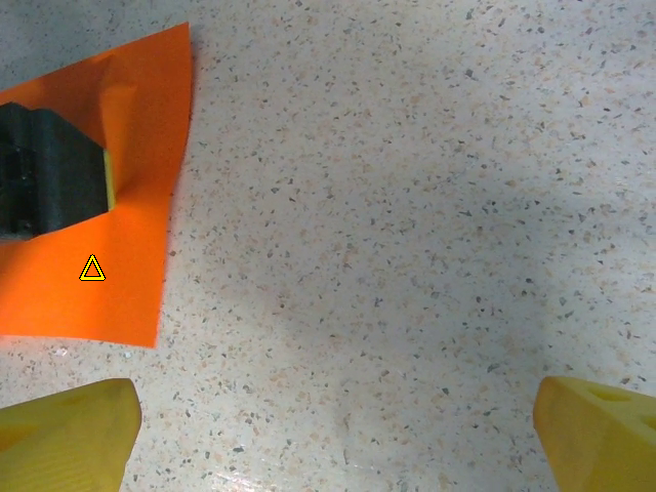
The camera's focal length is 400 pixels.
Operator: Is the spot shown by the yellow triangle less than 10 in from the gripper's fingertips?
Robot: yes
